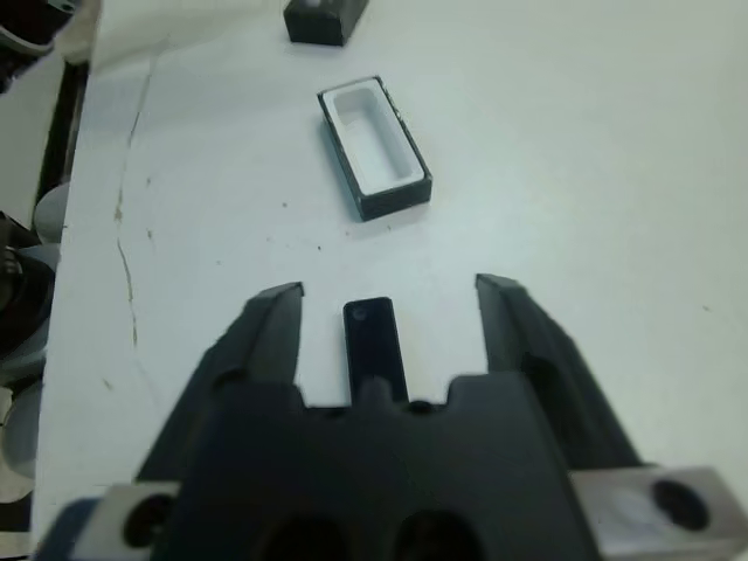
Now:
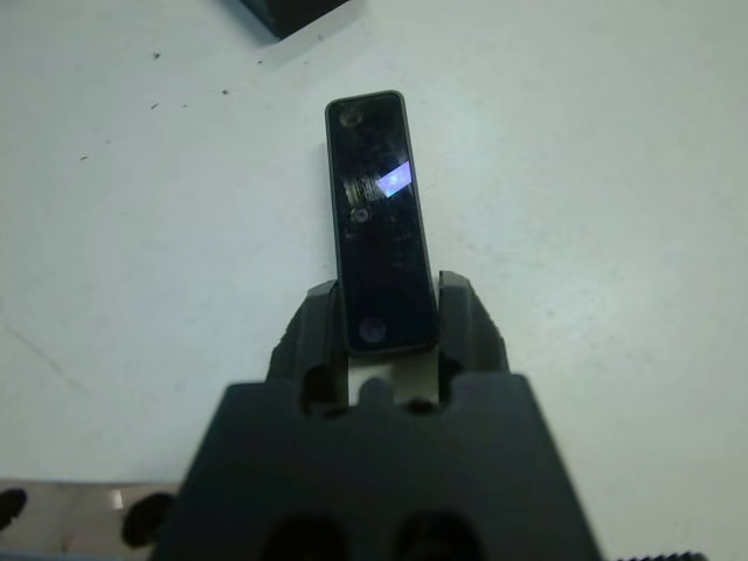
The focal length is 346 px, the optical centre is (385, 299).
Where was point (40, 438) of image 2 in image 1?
[140, 444]
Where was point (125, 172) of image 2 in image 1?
[244, 290]
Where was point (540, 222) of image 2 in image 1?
hidden
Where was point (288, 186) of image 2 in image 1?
[336, 330]
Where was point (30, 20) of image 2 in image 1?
[207, 147]
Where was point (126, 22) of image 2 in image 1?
[272, 182]
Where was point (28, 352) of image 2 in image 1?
[151, 386]
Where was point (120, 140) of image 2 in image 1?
[247, 267]
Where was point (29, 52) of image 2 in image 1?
[202, 174]
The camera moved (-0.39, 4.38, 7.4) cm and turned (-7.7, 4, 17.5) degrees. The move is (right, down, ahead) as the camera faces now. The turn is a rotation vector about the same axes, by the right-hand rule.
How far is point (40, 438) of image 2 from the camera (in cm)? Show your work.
In image 1: (140, 444)
Lens distortion: too large to triangulate
Depth ≈ 10.9 cm
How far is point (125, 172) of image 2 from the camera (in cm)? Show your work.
In image 1: (244, 290)
Lens distortion: small
Corrected for the turn = (244, 290) rotated by (7.7, -4, -17.5) degrees = (211, 291)
Parallax in y = 291 − 172 = 119 px
Pixels from centre = 291 − 299 = -8 px
Depth = (focal length × move down − pixels from centre × move ahead) ÷ parallax = (346 × 4.38 − (-8) × 7.4) ÷ 119 = (1515.48 − (-59.2)) ÷ 119 = 1574.68 ÷ 119 = 13.2 cm
